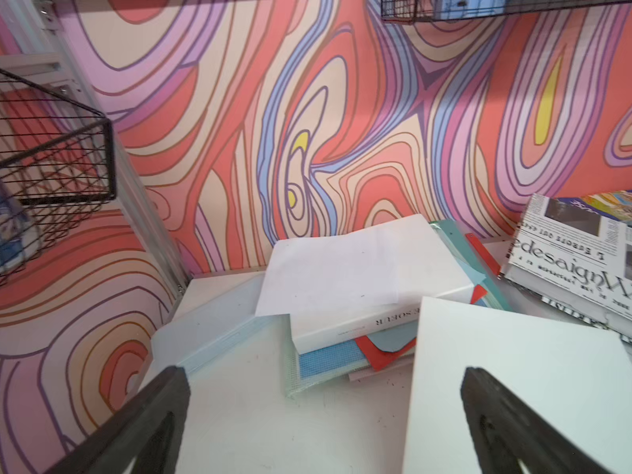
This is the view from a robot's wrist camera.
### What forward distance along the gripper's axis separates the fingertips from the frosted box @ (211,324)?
approx. 25.2 cm

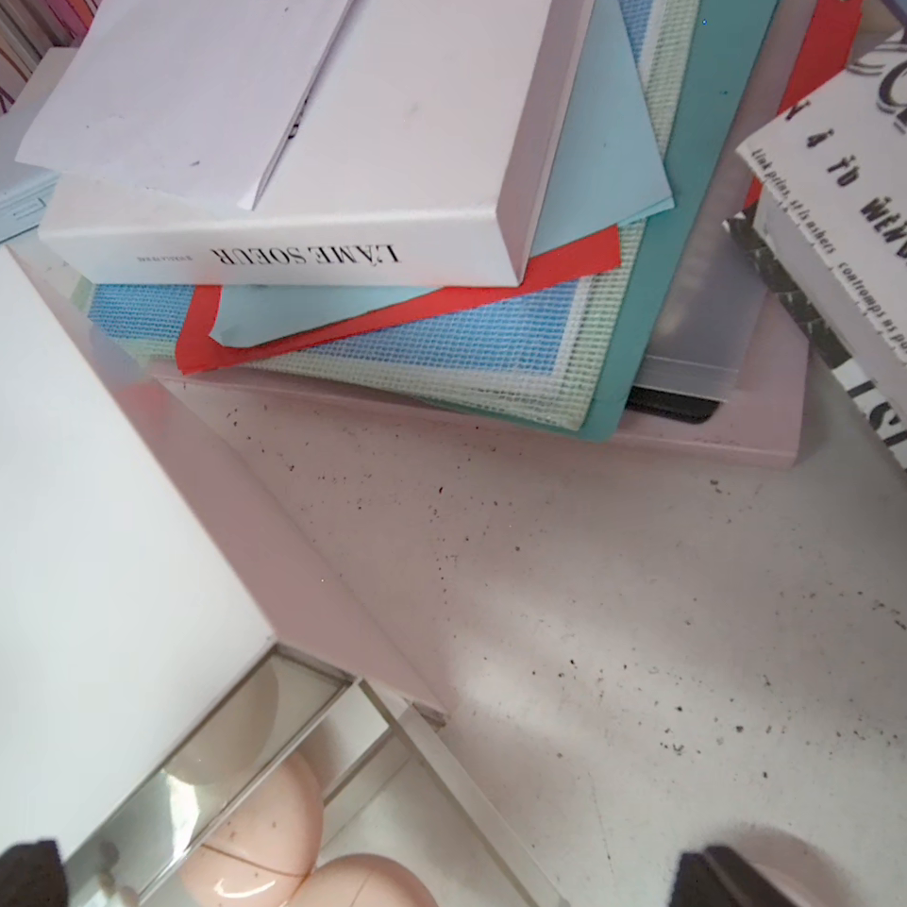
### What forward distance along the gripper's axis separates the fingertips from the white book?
approx. 24.3 cm

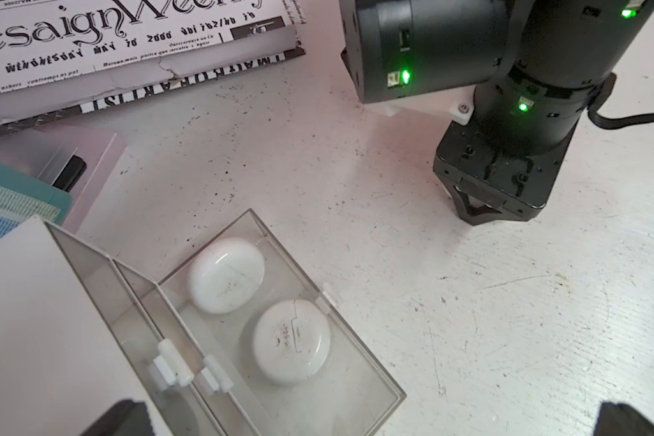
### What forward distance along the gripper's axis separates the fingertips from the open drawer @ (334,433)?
approx. 11.3 cm

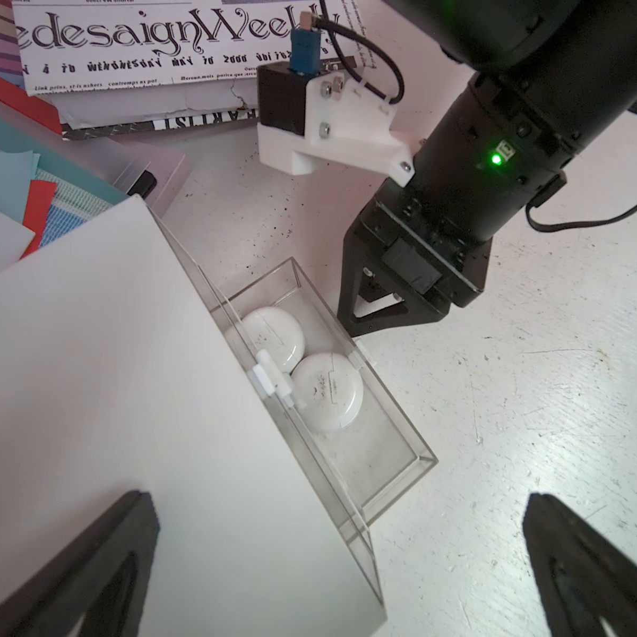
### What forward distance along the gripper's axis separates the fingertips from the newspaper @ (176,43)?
approx. 26.2 cm

